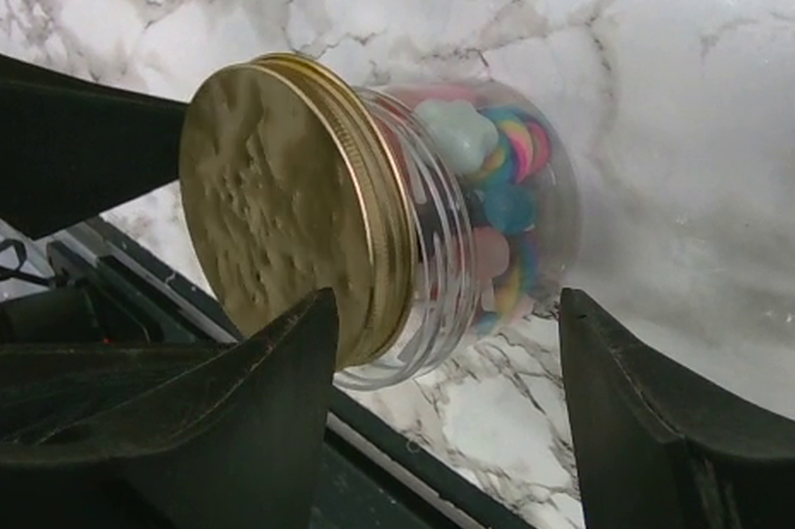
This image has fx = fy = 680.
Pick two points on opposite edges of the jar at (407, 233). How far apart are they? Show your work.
Real size ≈ 11.4 cm
Endpoints: (183, 203), (572, 255)
Size in the image = √((572 − 183)² + (255 − 203)²) = 392 px
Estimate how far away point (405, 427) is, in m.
0.280
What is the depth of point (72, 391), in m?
0.134
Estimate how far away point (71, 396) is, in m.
0.135
